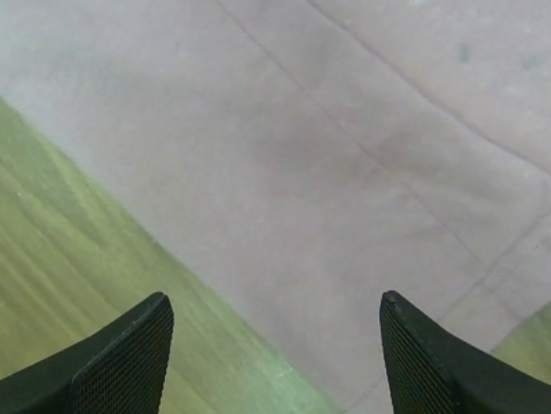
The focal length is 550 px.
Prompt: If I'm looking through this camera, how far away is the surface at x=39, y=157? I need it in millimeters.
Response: Approx. 236 millimeters.

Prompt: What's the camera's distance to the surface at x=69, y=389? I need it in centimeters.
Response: Approx. 8.6 centimeters.

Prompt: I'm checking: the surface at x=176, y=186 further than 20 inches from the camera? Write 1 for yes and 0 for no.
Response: 0

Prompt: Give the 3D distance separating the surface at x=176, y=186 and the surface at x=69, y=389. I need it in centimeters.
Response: Approx. 14.9 centimeters.

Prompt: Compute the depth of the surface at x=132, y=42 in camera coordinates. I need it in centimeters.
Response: Approx. 22.3 centimeters.

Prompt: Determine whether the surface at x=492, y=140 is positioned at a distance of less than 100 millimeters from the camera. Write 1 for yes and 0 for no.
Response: 0

